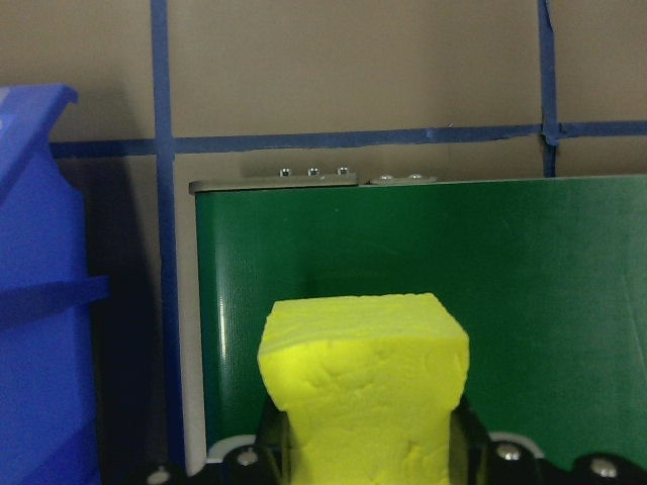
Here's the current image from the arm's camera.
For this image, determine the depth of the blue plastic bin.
22.2 centimeters
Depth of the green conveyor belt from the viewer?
22.6 centimeters
